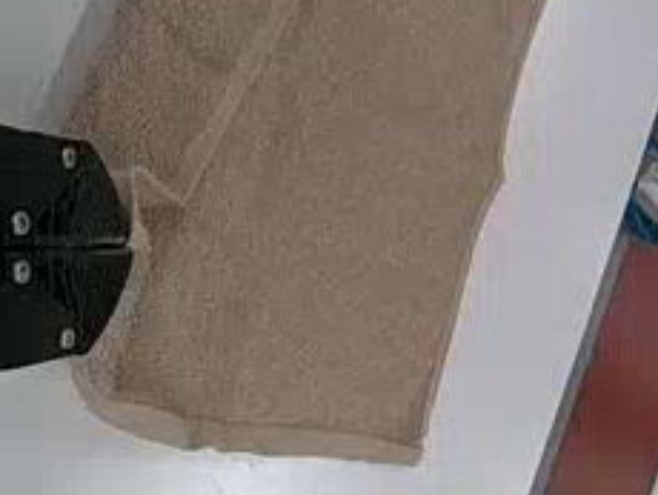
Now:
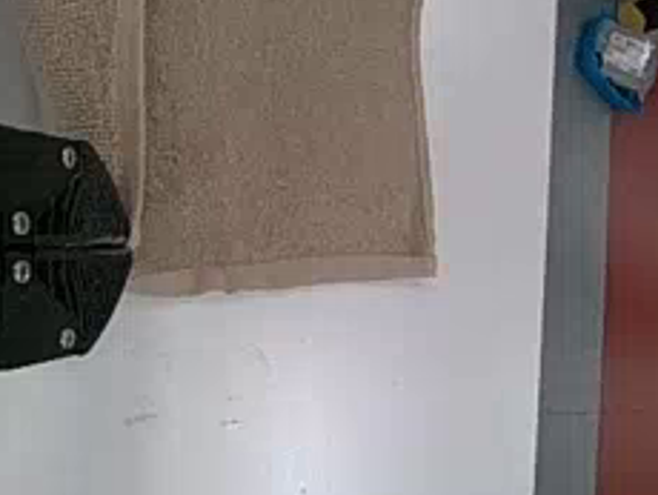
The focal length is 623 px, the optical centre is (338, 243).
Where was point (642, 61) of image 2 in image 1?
out of view
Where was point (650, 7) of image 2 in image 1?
out of view
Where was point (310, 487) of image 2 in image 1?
out of view
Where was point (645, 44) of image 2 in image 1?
out of view
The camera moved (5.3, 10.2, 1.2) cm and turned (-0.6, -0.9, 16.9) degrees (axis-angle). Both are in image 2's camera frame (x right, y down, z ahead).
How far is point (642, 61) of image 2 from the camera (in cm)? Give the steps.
In image 1: out of view, so can't triangulate
Depth: about 197.2 cm
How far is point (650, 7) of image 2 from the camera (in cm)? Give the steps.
In image 1: out of view, so can't triangulate
Depth: about 210.8 cm
